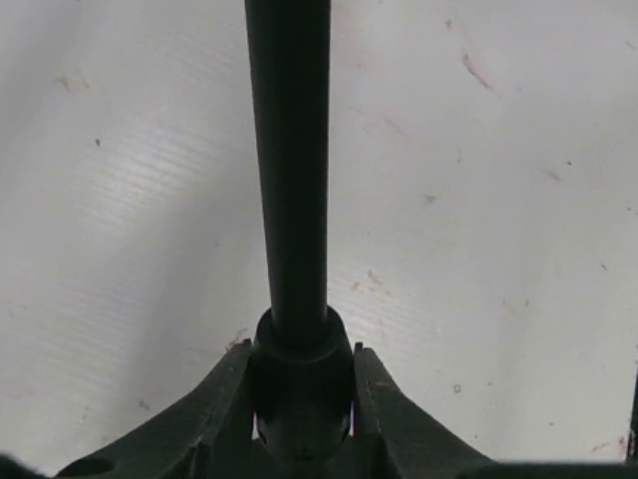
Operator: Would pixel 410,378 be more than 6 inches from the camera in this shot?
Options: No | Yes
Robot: Yes
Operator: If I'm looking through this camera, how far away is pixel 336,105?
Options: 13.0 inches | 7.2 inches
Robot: 13.0 inches
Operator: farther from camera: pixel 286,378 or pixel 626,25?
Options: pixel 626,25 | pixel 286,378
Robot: pixel 626,25
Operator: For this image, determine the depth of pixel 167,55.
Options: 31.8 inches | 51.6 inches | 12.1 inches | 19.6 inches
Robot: 12.1 inches
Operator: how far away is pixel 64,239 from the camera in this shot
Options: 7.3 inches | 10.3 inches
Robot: 10.3 inches
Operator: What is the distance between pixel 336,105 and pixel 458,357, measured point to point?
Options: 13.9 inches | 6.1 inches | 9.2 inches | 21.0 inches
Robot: 6.1 inches
